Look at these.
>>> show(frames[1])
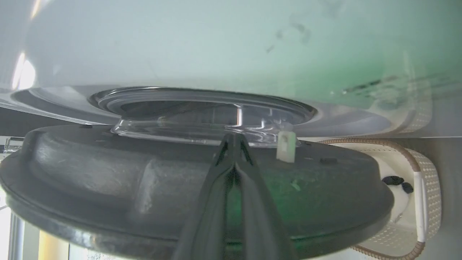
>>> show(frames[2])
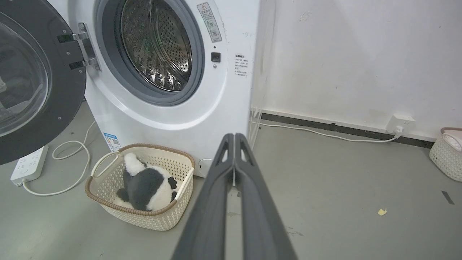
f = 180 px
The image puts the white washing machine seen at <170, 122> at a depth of 59.2 centimeters.
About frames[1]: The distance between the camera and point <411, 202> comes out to 36.1 centimeters.
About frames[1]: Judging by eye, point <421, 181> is 27.7 centimeters from the camera.
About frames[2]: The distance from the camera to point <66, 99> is 50.5 centimeters.
